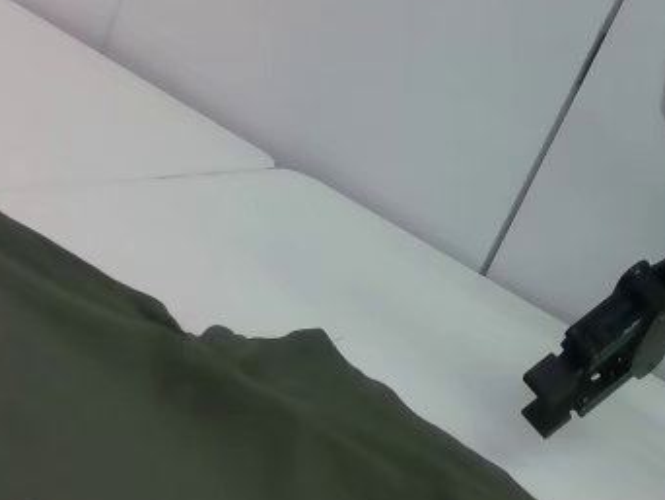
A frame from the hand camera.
Tell me the distance between the camera and the point at column 555, row 148. I need it in centimeters. Round it. Say it as you would aloud.
Answer: eighty-seven centimetres
Estimate the distance between the camera and the point at column 203, row 267. I need it in centimeters. Round it. Say it as you would aloud.
Answer: sixty-eight centimetres
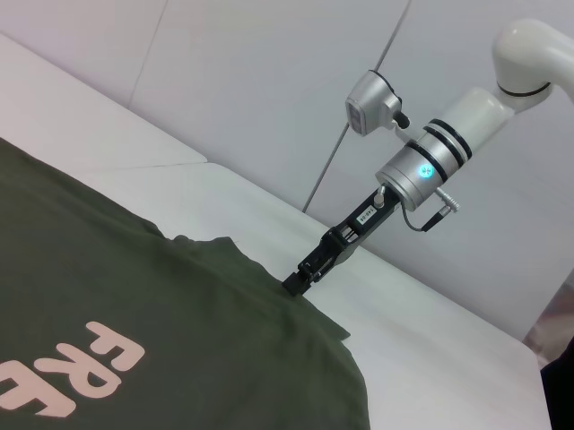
Tell me the distance between the camera and the point at column 81, row 150. I need it in centimeters. Round it. Say it as you would aloud.
Answer: seventy centimetres
Estimate the distance between the camera and the point at column 106, row 269. I need it in centimeters. Round it. Say it as you would aloud.
Answer: forty-seven centimetres
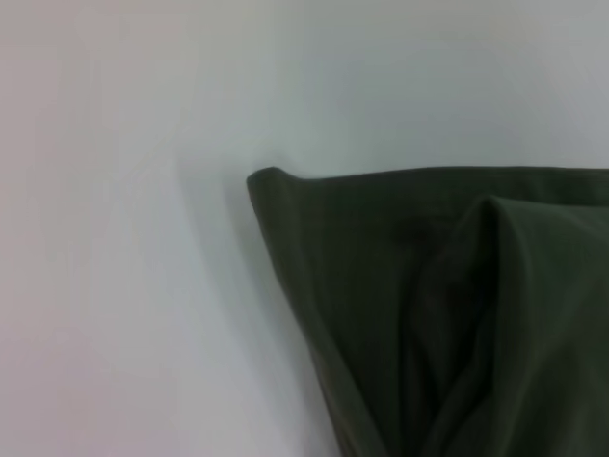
Tell me the distance between the camera and the point at column 205, row 66. I need it in centimeters. Round it. Say it as you would aloud.
Answer: twenty-four centimetres
Estimate the distance between the camera and the point at column 297, row 65. I need it in centimeters. Round it. Say it as you would aloud.
Answer: twenty-six centimetres
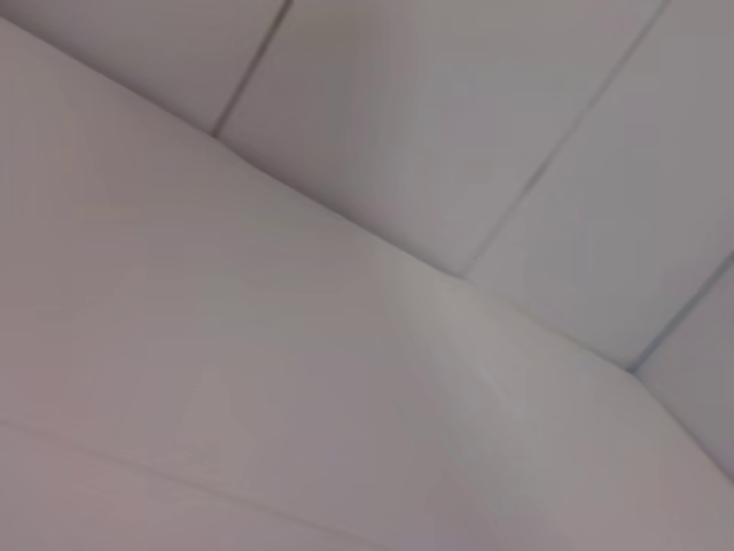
Tell me the distance between the camera and the point at column 524, row 194. I need it in centimeters. Round it. Say it as you would aloud.
Answer: ninety-four centimetres
Estimate the distance between the camera and the point at column 680, row 234. I need it in centimeters. Round it. Say it as you would aloud.
Answer: one hundred two centimetres
